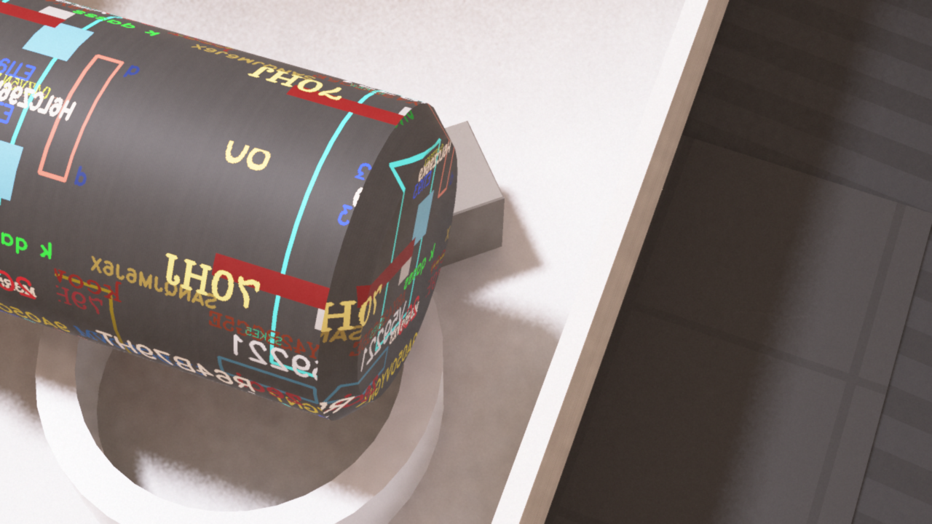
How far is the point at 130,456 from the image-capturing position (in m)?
0.361

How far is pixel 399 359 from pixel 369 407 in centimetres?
4.1

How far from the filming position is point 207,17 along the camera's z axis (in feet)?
1.392

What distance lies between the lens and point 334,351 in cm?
29.1

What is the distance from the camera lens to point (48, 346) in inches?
13.72

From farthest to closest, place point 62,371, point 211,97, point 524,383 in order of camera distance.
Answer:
point 524,383 → point 62,371 → point 211,97

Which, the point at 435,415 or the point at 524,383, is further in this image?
the point at 524,383

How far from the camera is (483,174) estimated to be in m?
0.370

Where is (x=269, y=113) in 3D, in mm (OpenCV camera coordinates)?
(-39, -29, 295)

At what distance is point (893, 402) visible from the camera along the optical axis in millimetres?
374

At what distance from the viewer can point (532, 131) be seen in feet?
1.334

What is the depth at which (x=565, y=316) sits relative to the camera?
38.0 cm

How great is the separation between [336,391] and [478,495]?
71 mm

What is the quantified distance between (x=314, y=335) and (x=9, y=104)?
0.077 m

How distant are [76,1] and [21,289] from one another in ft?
0.474

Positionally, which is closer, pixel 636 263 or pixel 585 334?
pixel 585 334

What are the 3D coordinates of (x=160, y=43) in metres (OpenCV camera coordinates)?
(-0.063, -0.045, 0.311)

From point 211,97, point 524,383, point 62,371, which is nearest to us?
point 211,97

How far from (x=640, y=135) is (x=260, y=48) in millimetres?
141

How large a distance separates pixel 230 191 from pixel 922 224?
0.198 metres

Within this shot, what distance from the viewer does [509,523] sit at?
27.9 cm

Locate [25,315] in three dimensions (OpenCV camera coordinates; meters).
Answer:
(-0.093, 0.011, 0.319)

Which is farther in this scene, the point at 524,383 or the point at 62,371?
the point at 524,383
